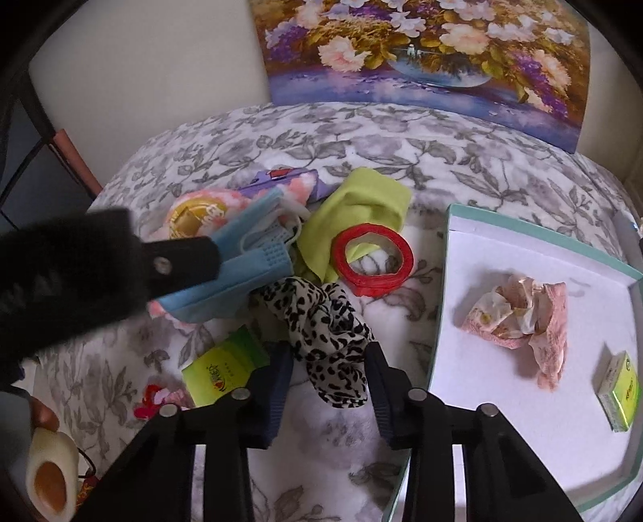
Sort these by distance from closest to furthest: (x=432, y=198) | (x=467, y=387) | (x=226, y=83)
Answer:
(x=467, y=387) → (x=432, y=198) → (x=226, y=83)

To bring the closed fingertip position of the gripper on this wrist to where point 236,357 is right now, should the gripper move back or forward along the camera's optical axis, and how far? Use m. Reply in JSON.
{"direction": "forward", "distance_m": 0.021}

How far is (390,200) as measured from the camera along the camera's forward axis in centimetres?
17.9

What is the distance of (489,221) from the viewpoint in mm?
169

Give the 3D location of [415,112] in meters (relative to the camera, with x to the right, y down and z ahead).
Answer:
(0.144, -0.274, 0.307)

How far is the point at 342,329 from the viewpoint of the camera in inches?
5.17

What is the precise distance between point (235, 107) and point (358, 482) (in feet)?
2.245

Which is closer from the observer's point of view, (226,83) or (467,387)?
(467,387)

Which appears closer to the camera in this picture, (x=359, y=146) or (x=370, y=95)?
(x=359, y=146)

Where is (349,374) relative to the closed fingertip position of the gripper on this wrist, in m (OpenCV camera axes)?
(0.011, 0.011, -0.005)

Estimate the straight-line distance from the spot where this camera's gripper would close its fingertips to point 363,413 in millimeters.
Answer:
55

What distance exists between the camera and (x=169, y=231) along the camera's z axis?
137mm

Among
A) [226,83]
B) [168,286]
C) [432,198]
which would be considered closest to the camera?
[168,286]

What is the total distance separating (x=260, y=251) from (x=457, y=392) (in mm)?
149

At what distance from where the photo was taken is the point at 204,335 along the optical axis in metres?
0.188

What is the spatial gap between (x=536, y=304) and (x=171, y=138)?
0.738 metres

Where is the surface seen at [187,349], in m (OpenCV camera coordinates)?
(-0.120, 0.057, 0.184)

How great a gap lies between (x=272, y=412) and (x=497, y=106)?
48.4 centimetres

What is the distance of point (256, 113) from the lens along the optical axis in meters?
0.396

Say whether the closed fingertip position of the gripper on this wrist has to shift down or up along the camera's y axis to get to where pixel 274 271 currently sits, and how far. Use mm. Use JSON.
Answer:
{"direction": "up", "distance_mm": 42}

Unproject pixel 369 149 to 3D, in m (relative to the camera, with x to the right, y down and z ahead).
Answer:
(0.052, -0.159, 0.261)

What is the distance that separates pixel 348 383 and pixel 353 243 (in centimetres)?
10.6

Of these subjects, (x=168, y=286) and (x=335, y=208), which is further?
(x=335, y=208)

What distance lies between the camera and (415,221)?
205mm

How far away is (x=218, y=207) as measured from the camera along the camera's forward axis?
0.139m

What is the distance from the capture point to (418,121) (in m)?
0.291

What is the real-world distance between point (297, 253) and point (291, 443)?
129mm
